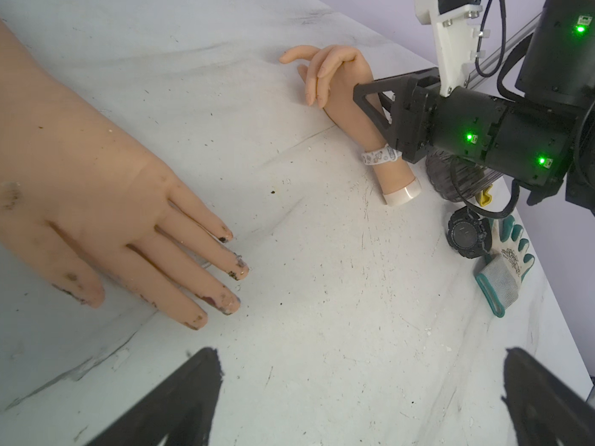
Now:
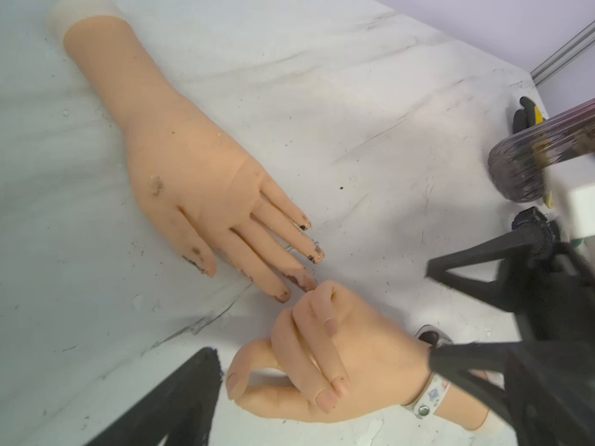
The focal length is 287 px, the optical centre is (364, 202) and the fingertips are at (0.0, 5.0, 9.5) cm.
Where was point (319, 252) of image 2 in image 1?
[242, 267]
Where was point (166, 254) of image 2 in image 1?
[32, 283]
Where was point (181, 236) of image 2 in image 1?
[50, 259]
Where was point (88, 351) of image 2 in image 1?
out of view
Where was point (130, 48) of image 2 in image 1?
out of view
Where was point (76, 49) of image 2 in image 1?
out of view
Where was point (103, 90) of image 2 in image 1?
out of view
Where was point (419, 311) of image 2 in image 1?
[360, 320]
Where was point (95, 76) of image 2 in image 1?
out of view
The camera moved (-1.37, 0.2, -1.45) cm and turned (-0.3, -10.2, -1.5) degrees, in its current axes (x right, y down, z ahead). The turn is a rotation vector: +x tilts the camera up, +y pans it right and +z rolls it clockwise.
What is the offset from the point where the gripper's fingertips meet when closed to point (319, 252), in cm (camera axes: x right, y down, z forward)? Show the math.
Same point in image 1: (242, 267)
Lens distortion: small
With the camera's turn undone = (242, 267) rotated by (0.3, 10.2, 1.5) degrees = (297, 259)
Parallax in x = 297 - 319 = -22 px
Pixels from centre = 297 - 364 = -67 px
Depth = (focal length × move right - pixels from centre × move ahead) / parallax = (287 × (-1.37) - (-67) × (-1.45)) / (-22) = (-393.19 - 97.15) / (-22) = -490.34 / (-22) = 22.3 cm
Right of the camera ≈ -3.5 cm
Down from the camera ≈ 3.7 cm
Offset = (right, down, depth) - fingertips = (-3.5, 3.7, 22.3) - (0.0, 5.0, 9.5) = (-3.5, -1.3, 12.8) cm
Between the fingers? no
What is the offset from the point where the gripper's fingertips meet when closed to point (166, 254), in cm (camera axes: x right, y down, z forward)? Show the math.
Same point in image 1: (32, 283)
Lens distortion: small
With the camera's turn undone = (32, 283) rotated by (0.3, 10.2, 1.5) degrees = (131, 262)
Parallax in x = 131 - 166 = -35 px
Pixels from centre = 131 - 364 = -233 px
Depth = (focal length × move right - pixels from centre × move ahead) / parallax = (287 × (-1.37) - (-233) × (-1.45)) / (-35) = (-393.19 - 337.85) / (-35) = -731.04 / (-35) = 20.9 cm
Right of the camera ≈ -14.4 cm
Down from the camera ≈ 3.6 cm
Offset = (right, down, depth) - fingertips = (-14.4, 3.6, 20.9) - (0.0, 5.0, 9.5) = (-14.4, -1.4, 11.4) cm
Between the fingers? no
